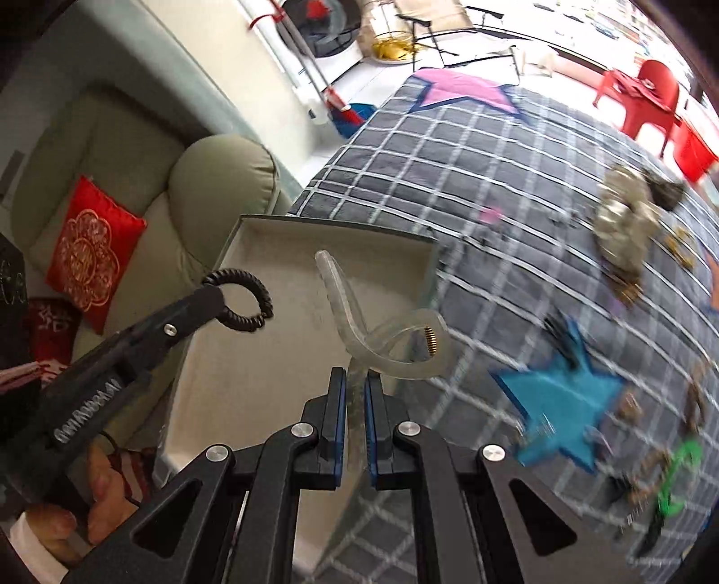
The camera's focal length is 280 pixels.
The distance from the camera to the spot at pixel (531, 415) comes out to seventeen centimetres.
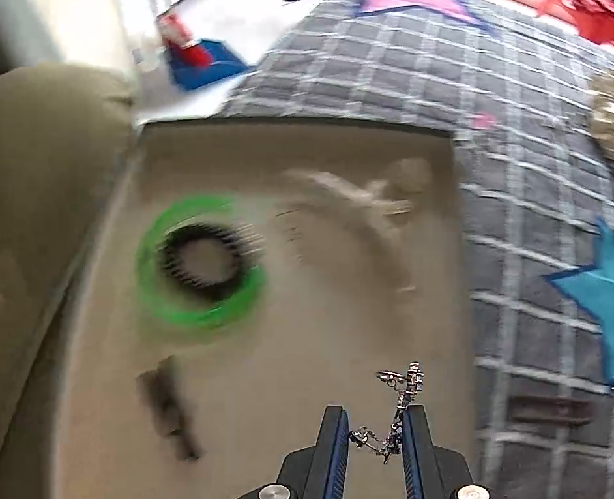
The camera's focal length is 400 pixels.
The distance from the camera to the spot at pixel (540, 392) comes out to nineteen centimetres.
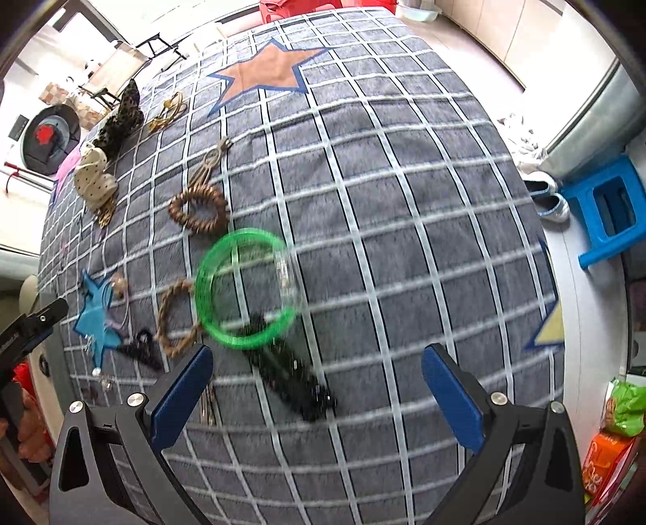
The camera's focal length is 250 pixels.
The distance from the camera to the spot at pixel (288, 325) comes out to sixteen centimetres.
